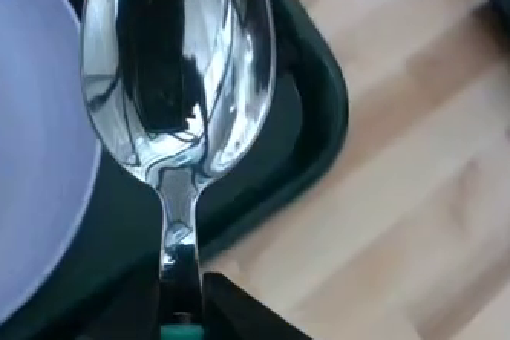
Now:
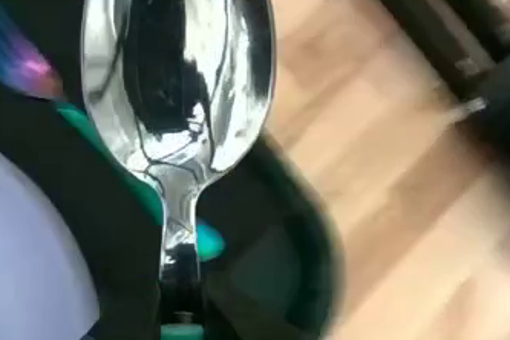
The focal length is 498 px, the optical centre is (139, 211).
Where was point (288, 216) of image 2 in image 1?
[302, 64]
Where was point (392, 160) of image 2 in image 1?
[410, 34]
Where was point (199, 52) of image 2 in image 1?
moved
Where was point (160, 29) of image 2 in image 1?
moved
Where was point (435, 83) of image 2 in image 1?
out of view
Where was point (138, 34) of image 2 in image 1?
moved
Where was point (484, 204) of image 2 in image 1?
[498, 90]
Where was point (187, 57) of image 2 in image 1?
moved
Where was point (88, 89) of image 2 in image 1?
moved
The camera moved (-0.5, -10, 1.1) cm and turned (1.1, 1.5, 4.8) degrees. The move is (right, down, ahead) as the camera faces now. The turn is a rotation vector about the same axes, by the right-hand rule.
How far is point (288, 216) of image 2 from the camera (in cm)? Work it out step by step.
In image 1: (302, 64)
Lens distortion: small
With the camera's turn undone = (302, 64) rotated by (-1.1, -1.5, -4.8) degrees = (275, 63)
Parallax in y = 63 - 216 = -153 px
Pixels from centre = 63 - 211 = -148 px
Depth = (focal length × move down - pixels from centre × move ahead) / parallax = (498 × (-10) - (-148) × 1.1) / (-153) = (-4980 - (-162.8)) / (-153) = -4817.2 / (-153) = 31.5 cm
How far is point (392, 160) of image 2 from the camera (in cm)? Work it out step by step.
In image 1: (410, 34)
Lens distortion: small
With the camera's turn undone = (410, 34) rotated by (-1.1, -1.5, -4.8) degrees = (377, 26)
Parallax in y = 26 - 160 = -134 px
Pixels from centre = 26 - 211 = -185 px
Depth = (focal length × move down - pixels from centre × move ahead) / parallax = (498 × (-10) - (-185) × 1.1) / (-134) = (-4980 - (-203.5)) / (-134) = -4776.5 / (-134) = 35.6 cm
